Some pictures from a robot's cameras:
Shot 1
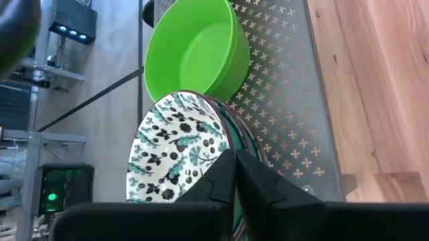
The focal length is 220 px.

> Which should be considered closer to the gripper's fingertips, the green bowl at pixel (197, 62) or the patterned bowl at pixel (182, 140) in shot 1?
patterned bowl
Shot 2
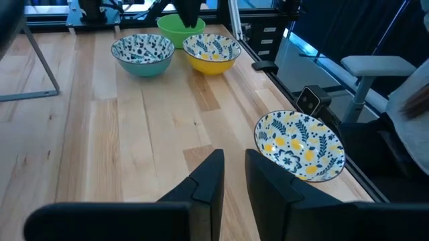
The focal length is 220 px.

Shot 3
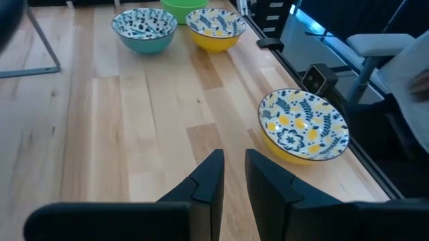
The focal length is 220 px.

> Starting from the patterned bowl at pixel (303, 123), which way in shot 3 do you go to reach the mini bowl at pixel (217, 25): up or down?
up
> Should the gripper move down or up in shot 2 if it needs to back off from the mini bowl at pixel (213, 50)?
down
